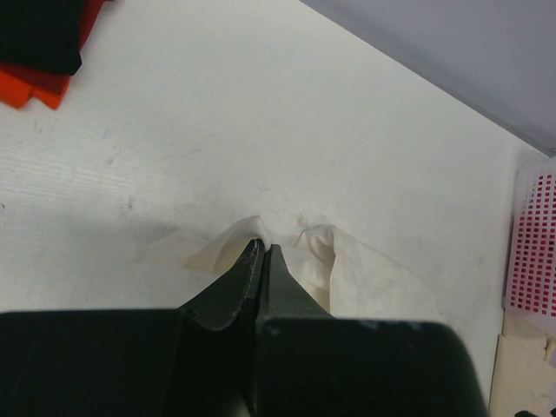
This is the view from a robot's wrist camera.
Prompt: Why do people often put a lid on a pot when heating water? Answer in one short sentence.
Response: A lid keeps heat in, so the water boils sooner.

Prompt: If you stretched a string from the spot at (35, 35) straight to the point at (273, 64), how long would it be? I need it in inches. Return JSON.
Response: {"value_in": 9.1}

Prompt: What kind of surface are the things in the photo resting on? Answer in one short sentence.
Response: They are resting on a flat, whitish surface with a few faint marks.

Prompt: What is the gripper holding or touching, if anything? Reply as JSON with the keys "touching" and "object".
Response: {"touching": true, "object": "thin off-white cloth-like material"}

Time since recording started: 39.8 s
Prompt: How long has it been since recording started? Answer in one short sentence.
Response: It has been 39.8 seconds since recording started.

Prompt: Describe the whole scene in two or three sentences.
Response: A black gripper reaches over a whitish surface, with its tips at a crumpled piece of thin, off-white material. Dark and orange-red items that look like folded cloth are in the top left corner. On the right edge there is a pink and white item with a grid of small holes or dots, and a plain grey area fills the top right corner.

